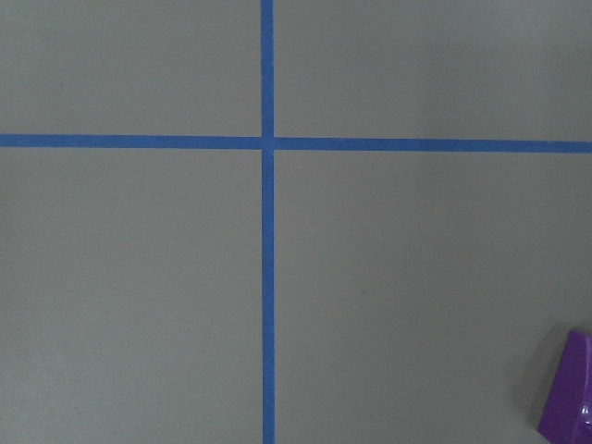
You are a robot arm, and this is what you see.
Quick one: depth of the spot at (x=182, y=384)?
34.8 cm from the camera.
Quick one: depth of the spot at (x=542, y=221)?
35.8 cm from the camera.
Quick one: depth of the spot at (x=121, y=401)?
34.6 cm from the camera.
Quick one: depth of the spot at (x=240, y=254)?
34.4 cm from the camera.
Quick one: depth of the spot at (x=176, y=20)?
32.8 cm from the camera.
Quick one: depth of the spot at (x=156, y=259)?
34.0 cm from the camera.
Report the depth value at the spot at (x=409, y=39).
34.0 cm.
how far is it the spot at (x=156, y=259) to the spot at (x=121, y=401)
I'd say 11.9 cm.
